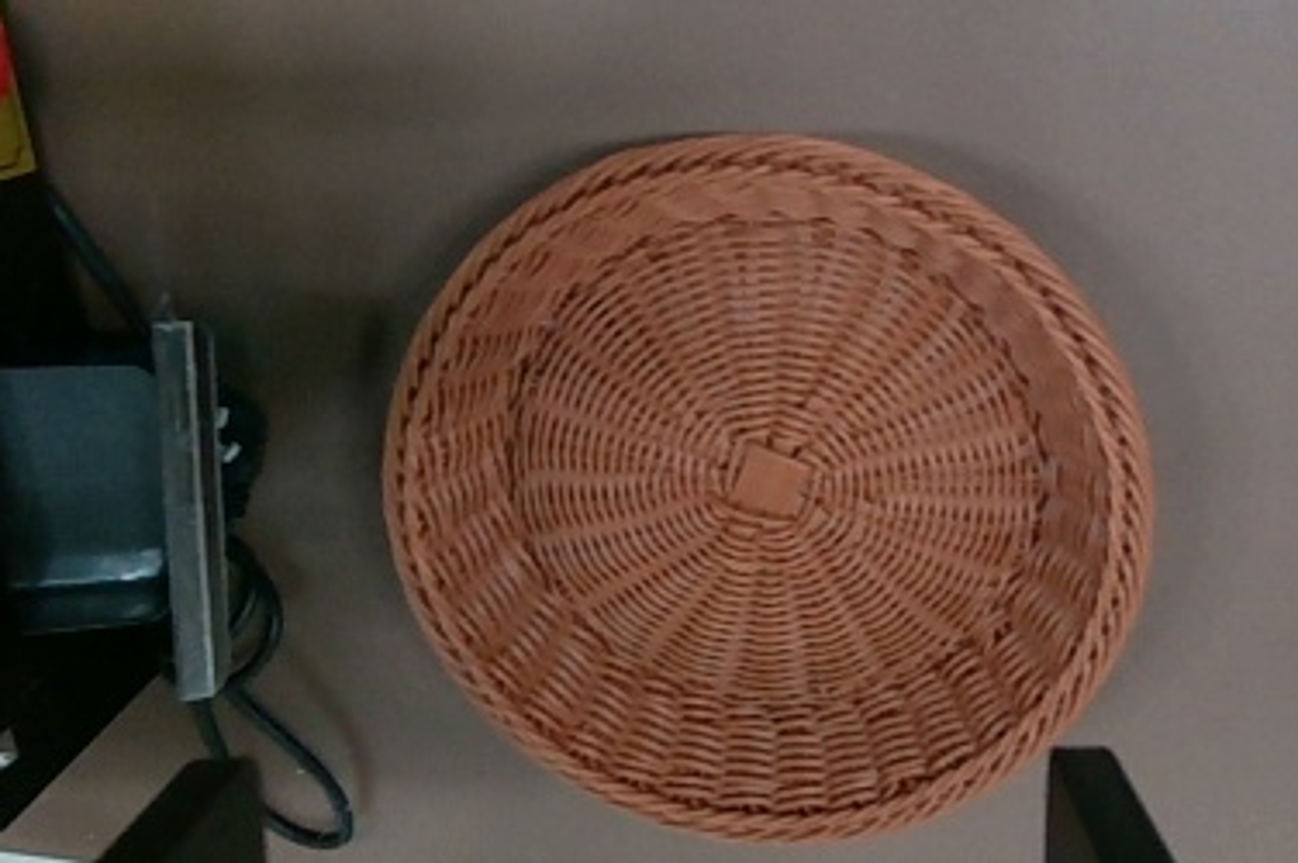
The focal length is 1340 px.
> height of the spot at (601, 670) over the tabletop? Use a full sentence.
Measured up from the tabletop, the spot at (601, 670) is at 2.3 centimeters.
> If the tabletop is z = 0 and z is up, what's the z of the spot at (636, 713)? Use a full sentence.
Relative to the tabletop, the height of the spot at (636, 713) is 2.8 centimeters.
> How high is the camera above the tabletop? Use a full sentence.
The lens's height over the tabletop is 51.3 centimeters.
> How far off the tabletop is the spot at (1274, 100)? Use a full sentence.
Relative to the tabletop, the height of the spot at (1274, 100) is 0.0 centimeters.
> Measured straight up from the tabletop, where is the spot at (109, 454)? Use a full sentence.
Measured up from the tabletop, the spot at (109, 454) is at 6.4 centimeters.
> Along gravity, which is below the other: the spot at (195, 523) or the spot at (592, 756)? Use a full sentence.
The one that's lower is the spot at (592, 756).
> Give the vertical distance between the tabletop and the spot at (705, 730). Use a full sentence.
Measured up from the tabletop, the spot at (705, 730) is at 2.5 centimeters.
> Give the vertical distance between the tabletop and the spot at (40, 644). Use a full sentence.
Relative to the tabletop, the height of the spot at (40, 644) is 7.7 centimeters.
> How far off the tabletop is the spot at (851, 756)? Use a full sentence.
Measured up from the tabletop, the spot at (851, 756) is at 3.5 centimeters.
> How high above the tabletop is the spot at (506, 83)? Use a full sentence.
The spot at (506, 83) is 0.0 centimeters above the tabletop.
